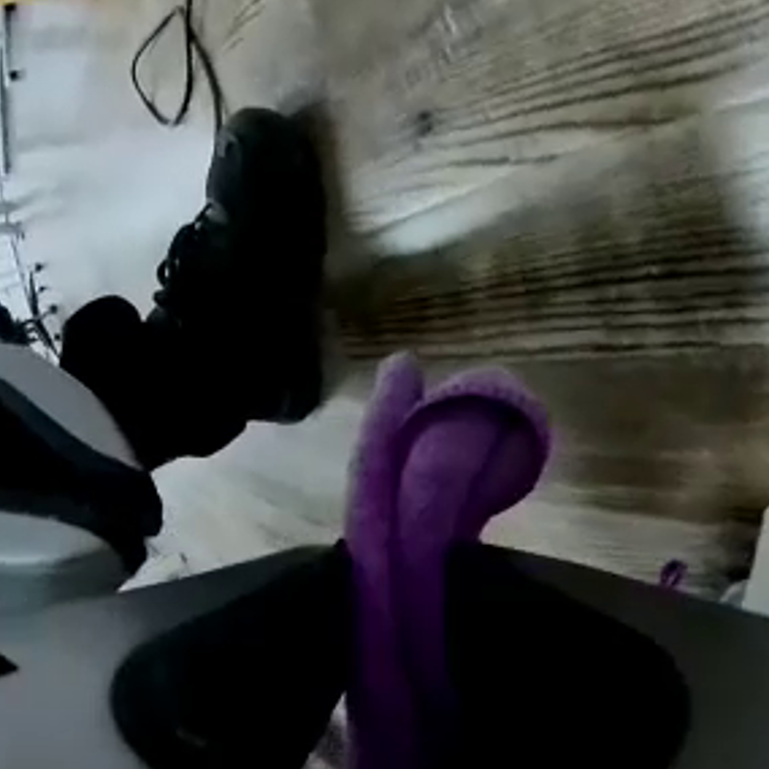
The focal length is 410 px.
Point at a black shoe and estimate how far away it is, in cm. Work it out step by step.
Pixel: (242, 277)
Endpoints: (164, 263), (321, 266)
Size in pixels = sqrt((321 - 164)**2 + (266 - 263)**2) = 157 px
True size ~ 11.8 cm
Distance from the camera = focal length * true size / size in pixels = 410 * 11.8 / 157 = 30.8 cm
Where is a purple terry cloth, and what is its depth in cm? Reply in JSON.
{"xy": [445, 458], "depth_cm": 10.1}
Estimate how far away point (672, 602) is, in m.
0.061
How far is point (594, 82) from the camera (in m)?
0.153
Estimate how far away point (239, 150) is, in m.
0.257
